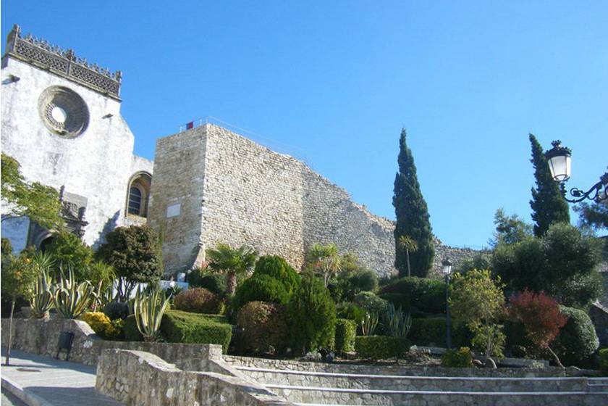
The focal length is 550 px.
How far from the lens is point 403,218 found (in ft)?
90.6

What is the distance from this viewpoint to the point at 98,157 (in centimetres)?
2552

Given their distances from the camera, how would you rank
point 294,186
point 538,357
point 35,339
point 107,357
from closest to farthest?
point 107,357 → point 35,339 → point 538,357 → point 294,186

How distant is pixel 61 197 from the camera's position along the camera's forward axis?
22.9 metres

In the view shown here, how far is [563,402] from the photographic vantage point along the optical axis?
10812 mm

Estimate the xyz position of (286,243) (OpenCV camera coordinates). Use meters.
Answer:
(-0.88, 2.12, 28.58)

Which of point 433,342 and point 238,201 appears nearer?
point 433,342

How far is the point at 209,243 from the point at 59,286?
10862mm

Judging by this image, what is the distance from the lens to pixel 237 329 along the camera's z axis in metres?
12.3

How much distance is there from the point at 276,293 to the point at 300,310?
1.00 metres

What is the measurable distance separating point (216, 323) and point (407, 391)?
4.06 m

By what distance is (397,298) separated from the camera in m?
20.8

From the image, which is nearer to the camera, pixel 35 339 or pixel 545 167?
pixel 35 339

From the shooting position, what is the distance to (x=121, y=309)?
13883 millimetres

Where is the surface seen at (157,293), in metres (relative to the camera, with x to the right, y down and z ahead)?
(-3.08, 1.89, 11.58)

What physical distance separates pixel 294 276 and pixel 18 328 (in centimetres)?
695

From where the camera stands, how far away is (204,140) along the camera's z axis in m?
26.2

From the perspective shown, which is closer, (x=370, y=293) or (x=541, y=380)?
(x=541, y=380)

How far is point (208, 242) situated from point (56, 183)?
270 inches

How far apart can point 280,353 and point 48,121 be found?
56.6ft

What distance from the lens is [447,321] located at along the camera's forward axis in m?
15.6

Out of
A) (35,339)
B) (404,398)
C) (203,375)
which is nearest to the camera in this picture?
(203,375)

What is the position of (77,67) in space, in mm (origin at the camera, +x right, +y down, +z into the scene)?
(-10595, -6357, 25812)
